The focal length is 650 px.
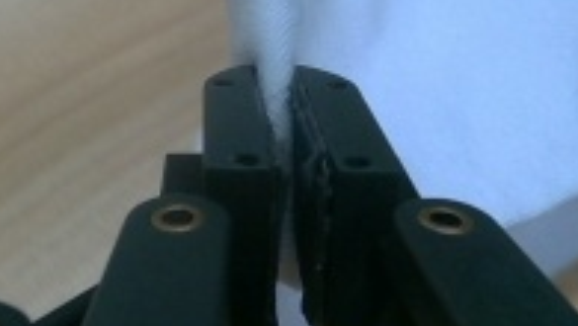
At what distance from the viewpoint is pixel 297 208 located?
0.099 metres

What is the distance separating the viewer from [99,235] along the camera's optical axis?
0.165m

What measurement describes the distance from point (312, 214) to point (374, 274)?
12mm

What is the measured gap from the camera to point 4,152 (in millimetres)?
174

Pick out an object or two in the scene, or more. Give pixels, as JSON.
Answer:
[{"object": "top sock", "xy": [555, 34]}]

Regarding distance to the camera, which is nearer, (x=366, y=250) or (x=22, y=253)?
(x=366, y=250)

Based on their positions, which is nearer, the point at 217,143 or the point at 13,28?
the point at 217,143

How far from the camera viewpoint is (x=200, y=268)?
6.8 centimetres

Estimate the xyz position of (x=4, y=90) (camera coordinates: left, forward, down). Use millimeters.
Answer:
(85, 184, -22)

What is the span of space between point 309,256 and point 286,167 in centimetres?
1.7

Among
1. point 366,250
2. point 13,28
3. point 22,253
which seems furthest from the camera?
point 13,28

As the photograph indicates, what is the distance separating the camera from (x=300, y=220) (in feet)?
0.320

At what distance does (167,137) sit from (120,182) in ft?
0.064

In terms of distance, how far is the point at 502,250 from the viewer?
7.3 cm

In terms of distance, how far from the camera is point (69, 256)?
161 mm

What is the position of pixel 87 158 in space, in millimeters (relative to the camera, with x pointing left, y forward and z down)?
(57, 177, -1)

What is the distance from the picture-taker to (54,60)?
19.3 centimetres
